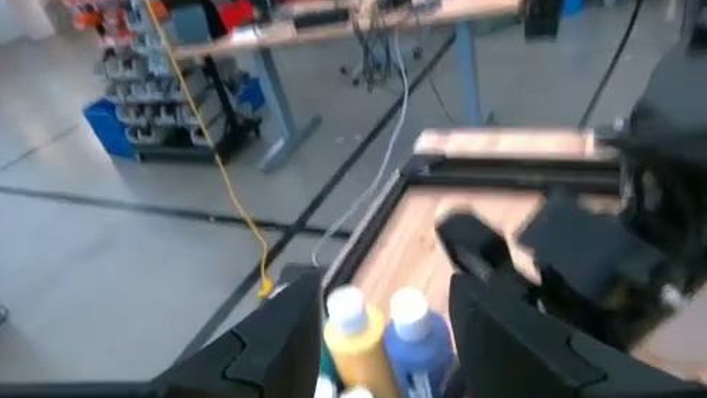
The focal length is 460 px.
side-to-side offset of the white cap near (408,300) from fingertips
Measure in cm.
right: 3.2 centimeters
Left or right: which way must the jaws travel to line up with the blue bottle near (418,333)?
right
How far is the blue bottle near (418,333) in front of your fingers, counting only the direction they point, in cm?
approx. 18.0 centimeters
In the direction the gripper is pointing, how far off is the white cap near (408,300), in cm?
approx. 19.1 centimeters
